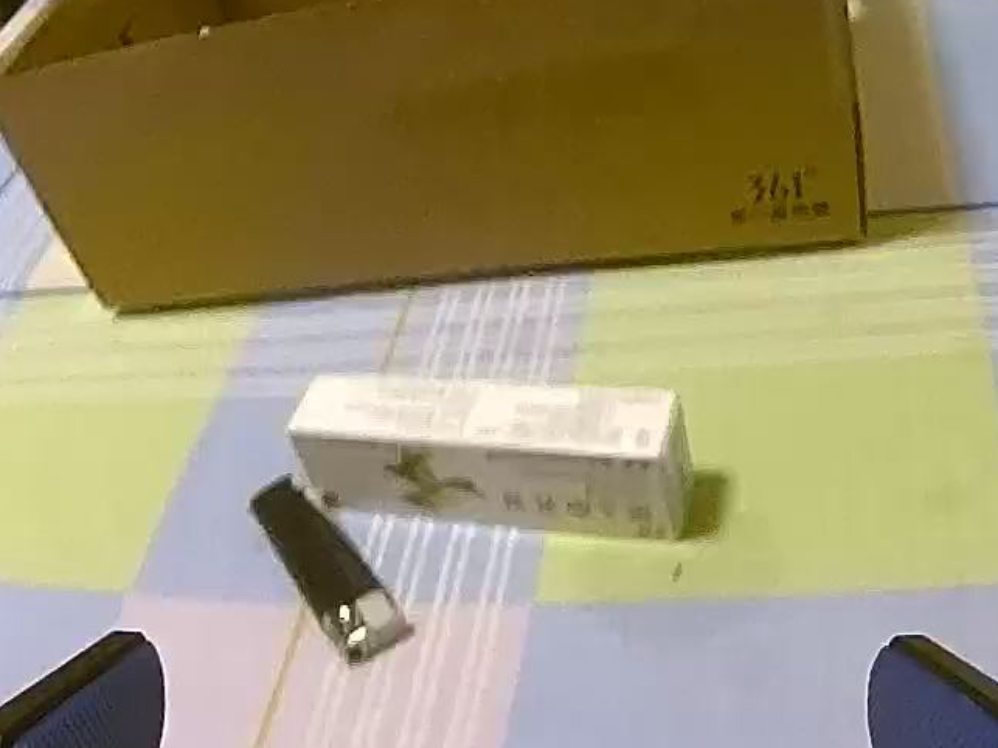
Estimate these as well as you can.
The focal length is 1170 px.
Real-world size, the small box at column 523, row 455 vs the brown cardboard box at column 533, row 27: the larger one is the brown cardboard box.
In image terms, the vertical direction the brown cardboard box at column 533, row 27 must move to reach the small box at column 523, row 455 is down.
